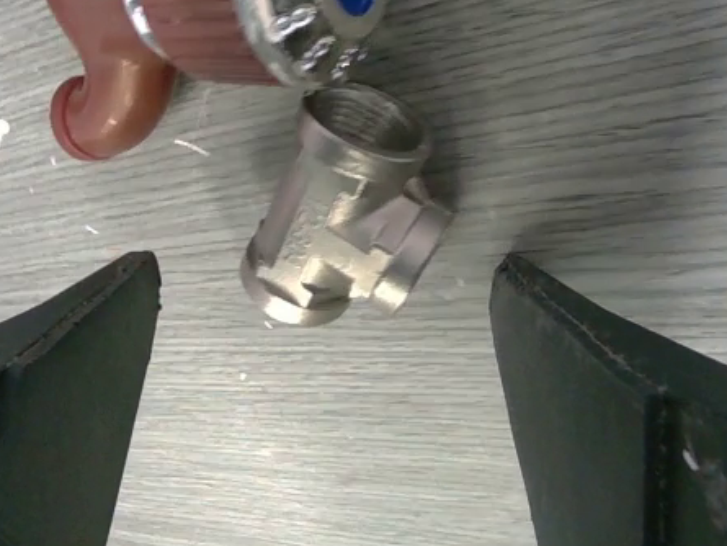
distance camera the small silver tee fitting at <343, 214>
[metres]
0.133 metres
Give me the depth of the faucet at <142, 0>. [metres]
0.115 metres
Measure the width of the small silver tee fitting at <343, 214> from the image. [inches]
1.3 inches
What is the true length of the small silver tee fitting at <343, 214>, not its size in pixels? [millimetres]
50 millimetres
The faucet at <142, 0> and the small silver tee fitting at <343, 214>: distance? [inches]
2.0 inches
